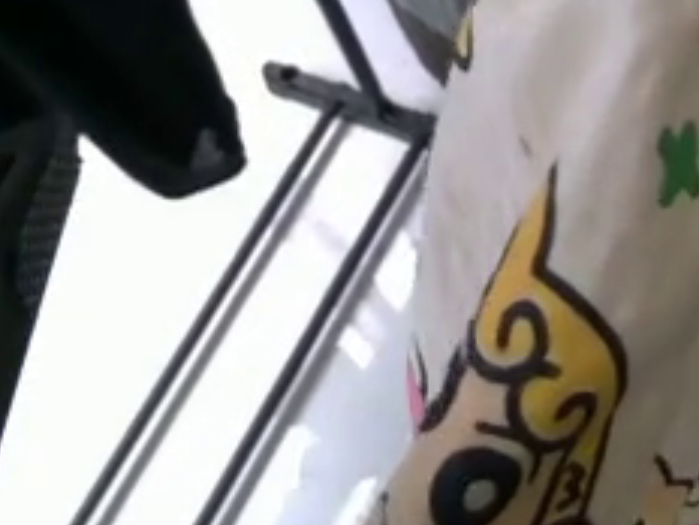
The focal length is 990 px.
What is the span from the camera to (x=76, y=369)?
51.44 inches

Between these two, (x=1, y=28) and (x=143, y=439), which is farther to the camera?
(x=143, y=439)

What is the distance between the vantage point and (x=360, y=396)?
1.180 m

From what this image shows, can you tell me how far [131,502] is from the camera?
3.953 ft

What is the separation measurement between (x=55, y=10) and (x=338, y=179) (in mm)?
617

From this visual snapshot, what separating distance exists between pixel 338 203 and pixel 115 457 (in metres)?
0.417

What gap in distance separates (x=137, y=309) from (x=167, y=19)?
1.972 ft

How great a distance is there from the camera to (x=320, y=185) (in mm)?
1317

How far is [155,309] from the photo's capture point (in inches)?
51.59

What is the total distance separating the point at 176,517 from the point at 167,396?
146 mm

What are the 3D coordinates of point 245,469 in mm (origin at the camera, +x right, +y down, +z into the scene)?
(-119, 237, 1177)

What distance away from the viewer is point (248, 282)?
50.46 inches

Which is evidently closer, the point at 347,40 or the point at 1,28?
the point at 1,28

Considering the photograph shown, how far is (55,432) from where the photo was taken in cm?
127.6

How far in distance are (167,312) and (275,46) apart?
1.354ft

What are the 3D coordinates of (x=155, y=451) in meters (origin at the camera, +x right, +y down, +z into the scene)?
(-0.233, 0.225, 1.223)

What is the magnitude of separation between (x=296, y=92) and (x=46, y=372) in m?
0.499

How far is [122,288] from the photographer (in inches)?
52.76

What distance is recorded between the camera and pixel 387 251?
4.091ft

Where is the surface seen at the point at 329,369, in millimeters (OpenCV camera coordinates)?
(-22, 126, 1202)
